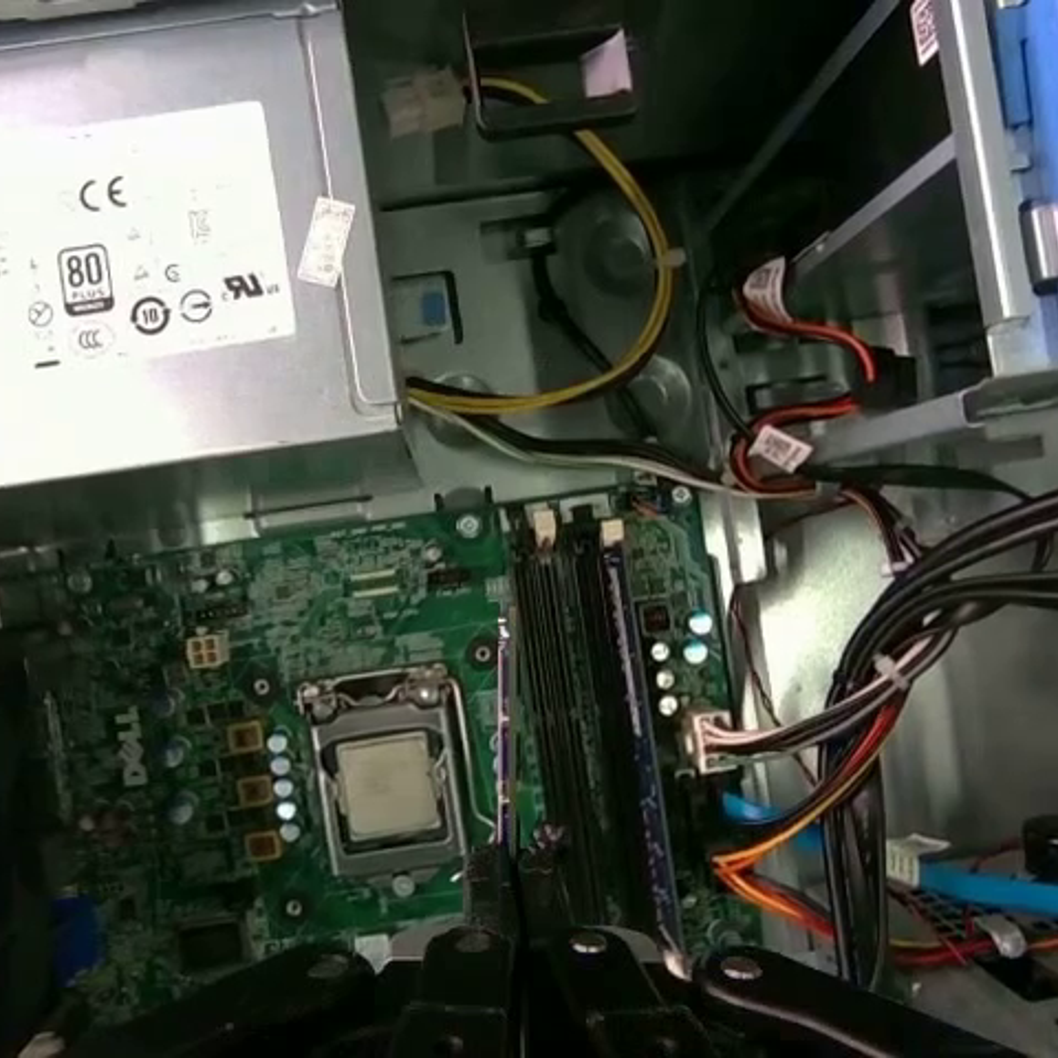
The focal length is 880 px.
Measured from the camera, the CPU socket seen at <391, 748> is 29 cm away.
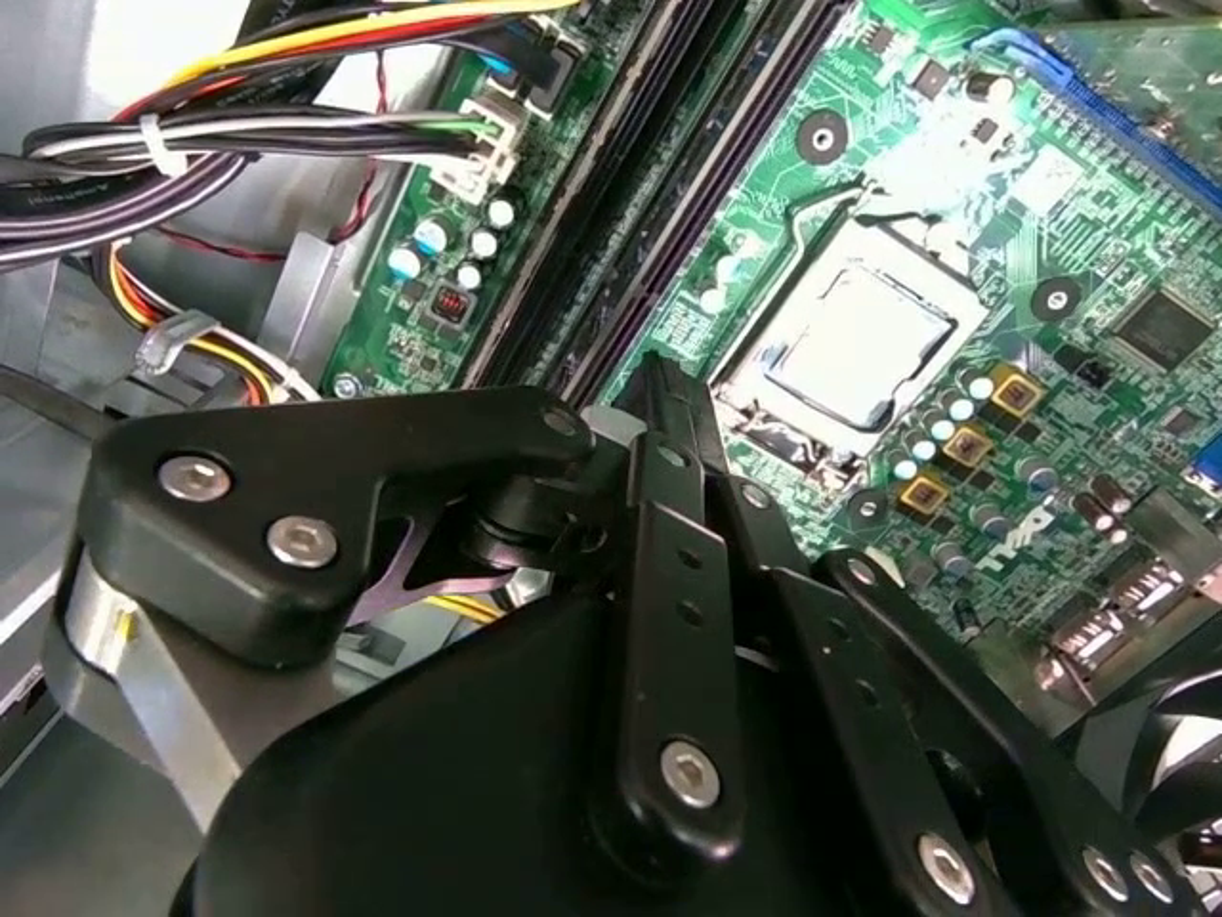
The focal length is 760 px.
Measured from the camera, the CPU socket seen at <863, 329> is 19 cm away.
